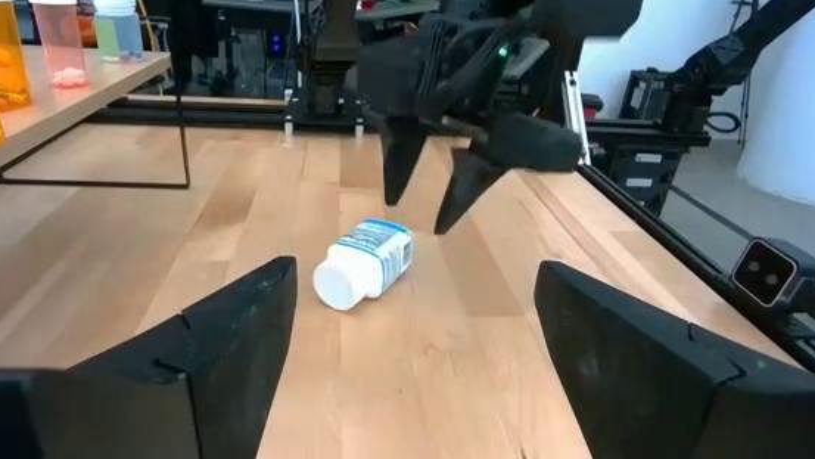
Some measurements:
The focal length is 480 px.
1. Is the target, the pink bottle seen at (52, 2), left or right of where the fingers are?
left
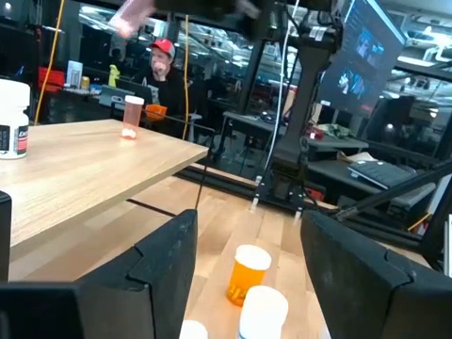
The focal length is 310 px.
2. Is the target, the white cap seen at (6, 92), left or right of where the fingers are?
left
